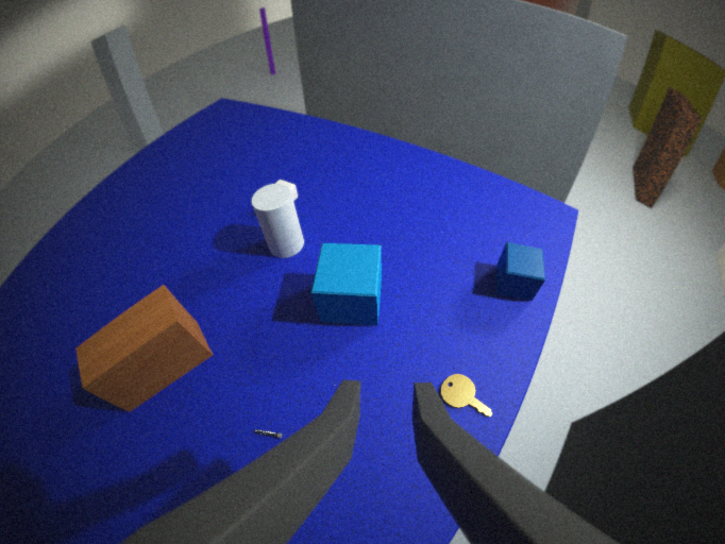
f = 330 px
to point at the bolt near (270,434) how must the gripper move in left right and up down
For the TCP to aim directly at the bolt near (270,434), the required in-plane correction is 87 mm left and 78 mm down.
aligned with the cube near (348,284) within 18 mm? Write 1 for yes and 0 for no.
0
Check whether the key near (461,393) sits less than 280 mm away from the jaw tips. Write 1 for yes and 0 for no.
1
